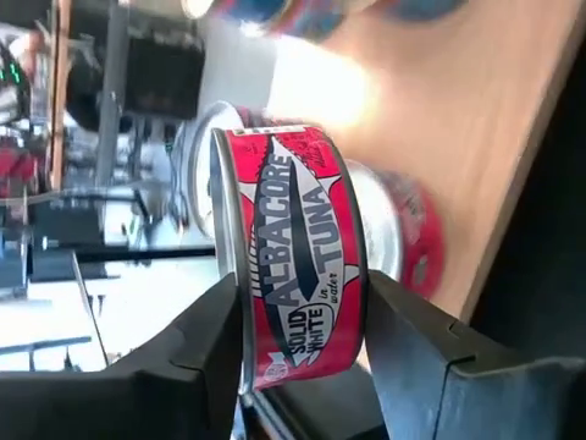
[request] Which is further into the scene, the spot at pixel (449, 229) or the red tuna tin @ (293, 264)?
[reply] spot at pixel (449, 229)
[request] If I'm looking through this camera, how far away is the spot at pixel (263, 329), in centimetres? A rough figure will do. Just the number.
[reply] 9
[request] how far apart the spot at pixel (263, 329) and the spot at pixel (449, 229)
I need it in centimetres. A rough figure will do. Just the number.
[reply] 12
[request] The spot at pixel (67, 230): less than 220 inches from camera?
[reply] yes
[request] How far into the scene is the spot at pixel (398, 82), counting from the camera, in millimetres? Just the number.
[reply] 210
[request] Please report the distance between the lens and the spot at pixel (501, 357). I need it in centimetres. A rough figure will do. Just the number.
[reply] 6
